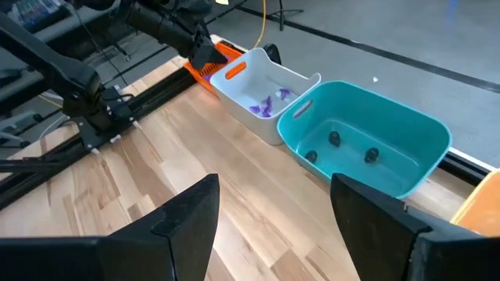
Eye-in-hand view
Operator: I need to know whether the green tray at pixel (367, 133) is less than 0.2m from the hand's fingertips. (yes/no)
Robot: No.
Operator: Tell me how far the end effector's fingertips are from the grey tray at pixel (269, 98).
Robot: 0.450m.
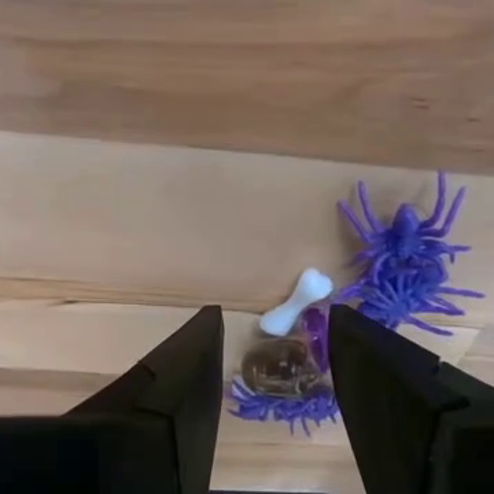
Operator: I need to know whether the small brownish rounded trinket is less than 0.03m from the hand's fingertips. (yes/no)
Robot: No.
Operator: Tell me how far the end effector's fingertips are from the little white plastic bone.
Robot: 0.019m.
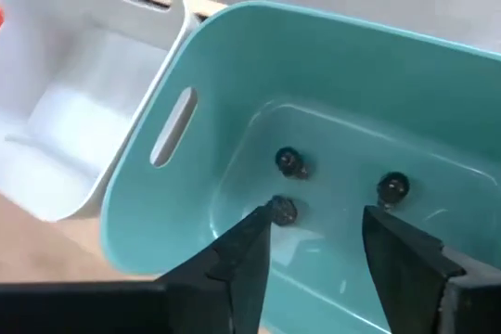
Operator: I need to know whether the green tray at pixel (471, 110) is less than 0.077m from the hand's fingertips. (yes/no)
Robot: No.
